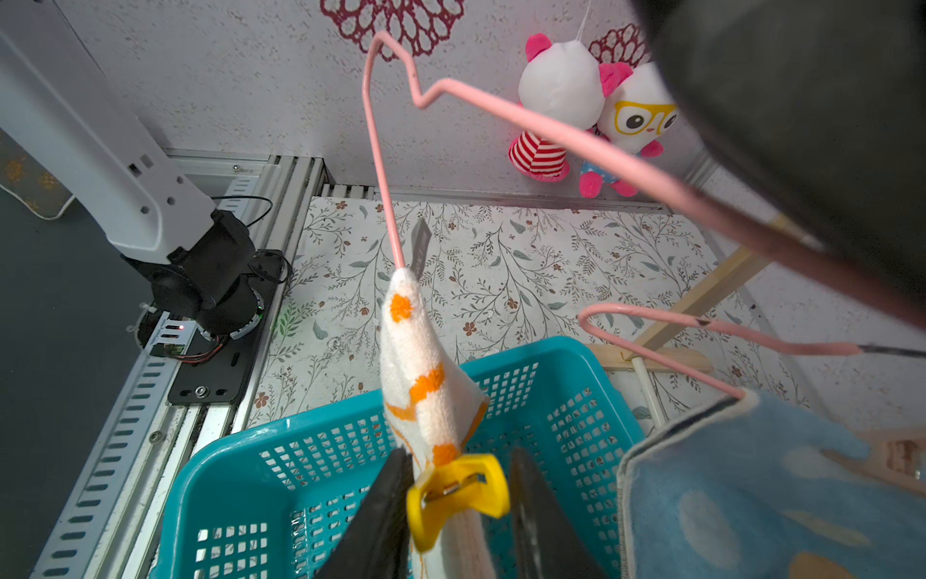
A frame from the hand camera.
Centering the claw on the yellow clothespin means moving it 0.4 cm left and 0.1 cm down.
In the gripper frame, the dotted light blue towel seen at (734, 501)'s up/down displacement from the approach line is 16.3 cm down.
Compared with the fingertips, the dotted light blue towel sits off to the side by 21.0 cm right.
